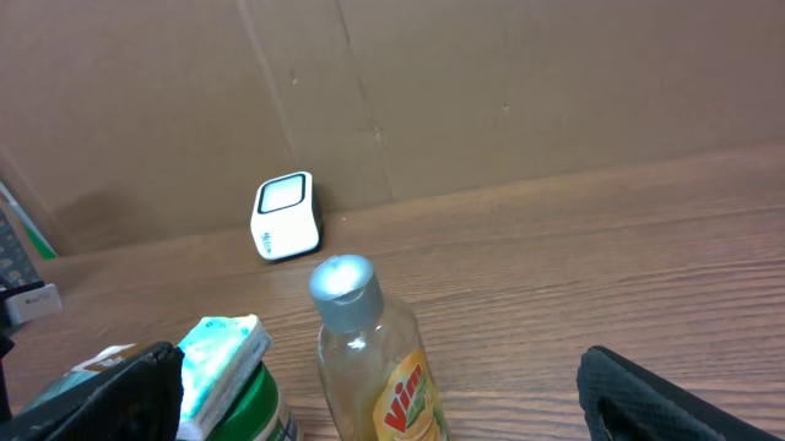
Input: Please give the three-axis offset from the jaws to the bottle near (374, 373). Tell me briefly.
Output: Should be 0.3 in left, 2.8 in down and 2.6 in forward.
